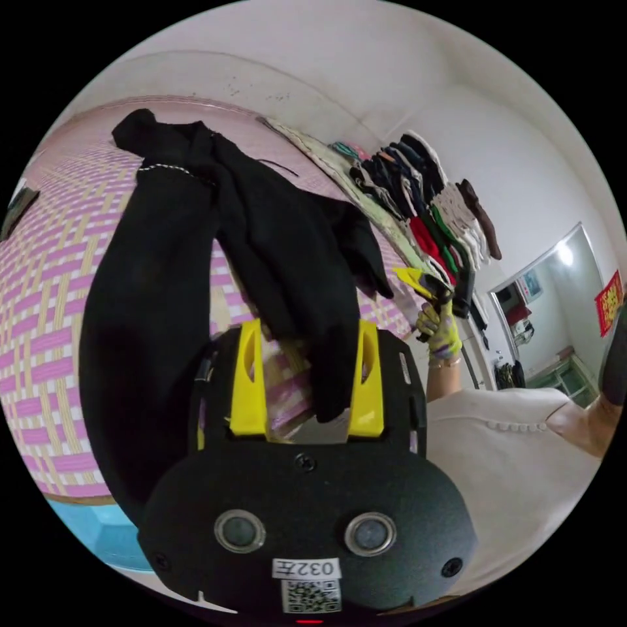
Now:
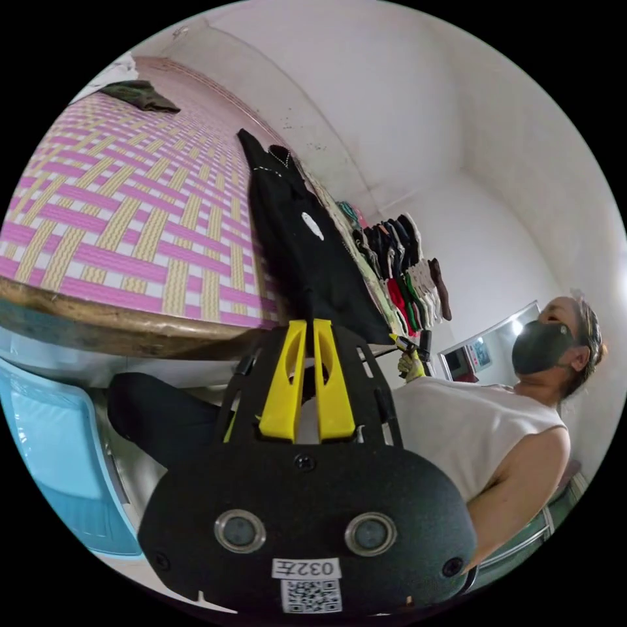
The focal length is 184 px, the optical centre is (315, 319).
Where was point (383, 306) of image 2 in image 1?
[410, 259]
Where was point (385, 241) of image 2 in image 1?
[393, 171]
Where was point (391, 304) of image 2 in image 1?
[421, 252]
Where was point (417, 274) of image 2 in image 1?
[447, 205]
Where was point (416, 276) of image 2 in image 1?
[446, 208]
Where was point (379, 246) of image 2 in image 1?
[386, 179]
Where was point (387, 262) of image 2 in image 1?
[404, 195]
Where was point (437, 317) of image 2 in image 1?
[484, 257]
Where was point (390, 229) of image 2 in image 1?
[395, 154]
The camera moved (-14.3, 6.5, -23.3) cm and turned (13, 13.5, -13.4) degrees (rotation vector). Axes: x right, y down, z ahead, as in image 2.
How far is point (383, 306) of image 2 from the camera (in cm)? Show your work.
In image 1: (410, 259)
Lens distortion: too large to triangulate
Depth by eye ≈ 100.9 cm
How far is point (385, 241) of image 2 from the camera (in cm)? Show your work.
In image 1: (393, 171)
Lens distortion: too large to triangulate
Depth by eye ≈ 122.0 cm
